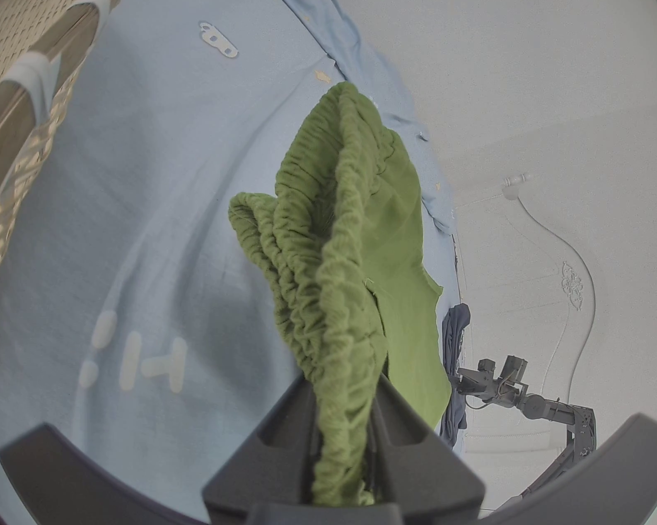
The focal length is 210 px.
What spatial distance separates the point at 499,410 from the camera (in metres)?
0.61

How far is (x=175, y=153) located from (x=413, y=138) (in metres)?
0.59

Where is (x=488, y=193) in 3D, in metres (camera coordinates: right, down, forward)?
(0.969, -0.417, 1.061)

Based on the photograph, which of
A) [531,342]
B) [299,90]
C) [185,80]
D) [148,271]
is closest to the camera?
[148,271]

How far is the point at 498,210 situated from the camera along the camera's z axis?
97.4cm

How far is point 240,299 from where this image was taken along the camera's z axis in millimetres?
123

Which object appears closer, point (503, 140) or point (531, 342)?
point (531, 342)

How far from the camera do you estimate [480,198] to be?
1083 mm

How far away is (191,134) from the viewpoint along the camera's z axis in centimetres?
10.9

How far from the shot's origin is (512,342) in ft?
2.29

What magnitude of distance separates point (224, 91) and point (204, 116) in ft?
0.13

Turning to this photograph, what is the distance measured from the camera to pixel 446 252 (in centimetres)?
83.7

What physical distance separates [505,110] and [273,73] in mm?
1746

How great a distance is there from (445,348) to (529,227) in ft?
2.86

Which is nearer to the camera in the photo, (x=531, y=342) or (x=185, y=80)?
(x=185, y=80)

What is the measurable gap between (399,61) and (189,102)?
1.50m

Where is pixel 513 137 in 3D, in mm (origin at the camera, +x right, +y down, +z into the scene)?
(1370, -930, 1110)

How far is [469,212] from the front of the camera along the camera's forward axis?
1.10 m

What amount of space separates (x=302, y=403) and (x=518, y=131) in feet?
6.63

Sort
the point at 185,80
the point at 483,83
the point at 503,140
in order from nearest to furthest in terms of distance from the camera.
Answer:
the point at 185,80 < the point at 483,83 < the point at 503,140

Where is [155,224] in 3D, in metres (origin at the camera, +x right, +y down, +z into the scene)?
(-0.087, -0.018, 0.089)

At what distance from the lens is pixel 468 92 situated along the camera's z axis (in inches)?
38.97

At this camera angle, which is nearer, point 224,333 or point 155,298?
point 155,298
